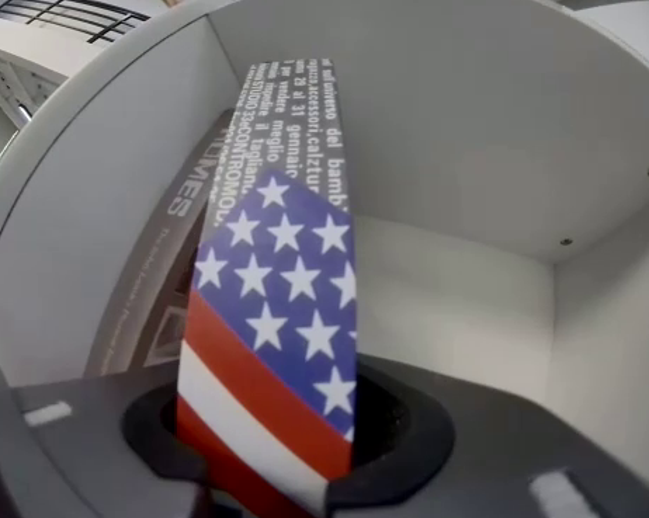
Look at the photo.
1. In this image, which is closer: the point at <108, 127> or the point at <198, 131>?
A: the point at <108, 127>
B: the point at <198, 131>
A: the point at <108, 127>
2. Is the point at <222, 113> less than 5.5 cm away from where the picture was taken?
A: No
B: Yes
A: No
3. So how far away from us is the point at <467, 284> in this picture?
A: 13.6 cm
B: 23.3 cm
B: 23.3 cm
4. What's farther from the viewpoint: the point at <409, 193> or the point at <469, 148>?
A: the point at <469, 148>
B: the point at <409, 193>
B: the point at <409, 193>
5. How far is the point at <367, 115> from me, looking through this camera?
A: 14.5 cm
B: 30.3 cm
A: 14.5 cm
6. Measure the straight-line distance from the point at <469, 148> to the point at <409, 193>.
A: 10.8 cm
B: 7.7 cm
B: 7.7 cm
